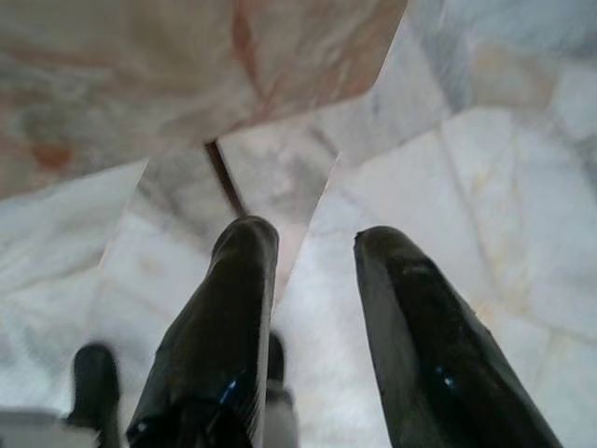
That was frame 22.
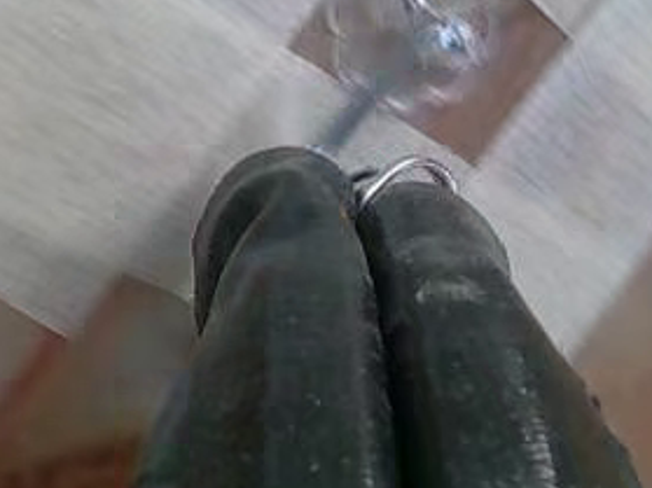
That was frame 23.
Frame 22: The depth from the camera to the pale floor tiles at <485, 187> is 72 cm.
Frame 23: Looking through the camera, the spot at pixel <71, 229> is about 11 cm away.
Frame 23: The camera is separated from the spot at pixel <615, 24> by 13 cm.
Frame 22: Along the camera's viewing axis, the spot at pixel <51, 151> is 35 cm out.
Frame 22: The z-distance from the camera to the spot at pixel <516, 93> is 80 cm.
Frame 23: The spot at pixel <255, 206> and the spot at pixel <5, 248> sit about 3 cm from each other.
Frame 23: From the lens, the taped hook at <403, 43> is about 12 cm away.
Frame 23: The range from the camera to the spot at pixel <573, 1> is 12 cm.
